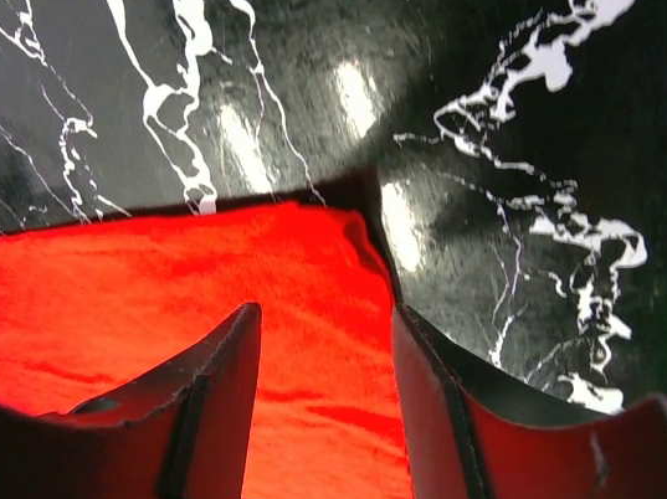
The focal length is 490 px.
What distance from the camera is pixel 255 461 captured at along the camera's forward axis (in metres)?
0.298

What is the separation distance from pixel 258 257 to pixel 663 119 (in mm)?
137

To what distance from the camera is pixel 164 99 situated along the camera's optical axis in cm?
16.3

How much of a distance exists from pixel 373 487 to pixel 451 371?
0.203m

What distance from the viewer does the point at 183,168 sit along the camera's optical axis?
17.9 cm

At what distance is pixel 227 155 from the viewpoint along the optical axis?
0.550ft

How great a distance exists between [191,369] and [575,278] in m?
0.115

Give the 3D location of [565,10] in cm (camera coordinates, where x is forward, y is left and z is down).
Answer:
(10.8, -5.2, -5.3)

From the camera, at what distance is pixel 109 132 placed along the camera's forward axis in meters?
0.182

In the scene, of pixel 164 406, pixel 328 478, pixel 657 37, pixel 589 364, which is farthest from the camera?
pixel 328 478

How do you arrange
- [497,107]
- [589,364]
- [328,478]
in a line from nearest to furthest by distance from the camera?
[497,107] < [589,364] < [328,478]

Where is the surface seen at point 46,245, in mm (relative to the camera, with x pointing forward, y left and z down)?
(240, 143, -2)

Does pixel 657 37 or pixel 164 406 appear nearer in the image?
pixel 164 406

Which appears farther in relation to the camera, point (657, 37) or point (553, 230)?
point (553, 230)

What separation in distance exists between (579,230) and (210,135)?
0.392 feet

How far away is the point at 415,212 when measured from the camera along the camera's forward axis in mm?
154

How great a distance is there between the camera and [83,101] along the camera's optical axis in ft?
0.581

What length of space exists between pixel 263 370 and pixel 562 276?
0.482 feet

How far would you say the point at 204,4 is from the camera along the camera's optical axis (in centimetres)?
13.8

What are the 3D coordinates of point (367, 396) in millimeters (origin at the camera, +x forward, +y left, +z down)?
(220, -15, 67)

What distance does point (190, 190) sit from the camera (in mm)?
184

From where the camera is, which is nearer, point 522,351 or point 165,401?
point 165,401

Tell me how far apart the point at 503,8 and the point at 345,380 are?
16.1 centimetres
